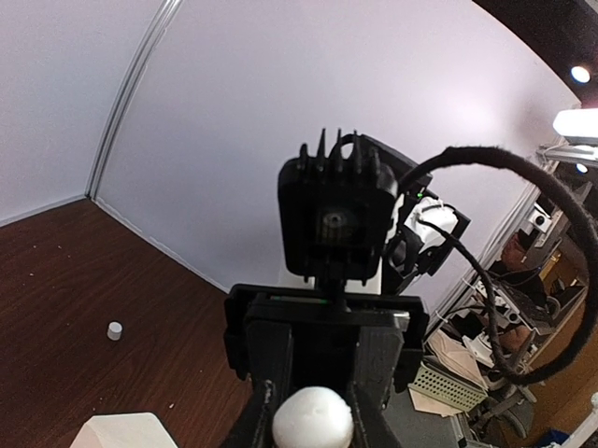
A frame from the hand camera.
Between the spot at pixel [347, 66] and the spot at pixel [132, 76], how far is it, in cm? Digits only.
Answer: 55.0
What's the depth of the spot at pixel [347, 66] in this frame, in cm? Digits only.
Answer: 63.6
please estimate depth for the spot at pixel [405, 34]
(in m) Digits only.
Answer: 0.594
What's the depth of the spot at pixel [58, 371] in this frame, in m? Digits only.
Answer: 0.333
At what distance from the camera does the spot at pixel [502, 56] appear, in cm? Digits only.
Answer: 56.9
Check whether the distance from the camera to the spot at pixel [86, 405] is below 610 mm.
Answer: Yes.
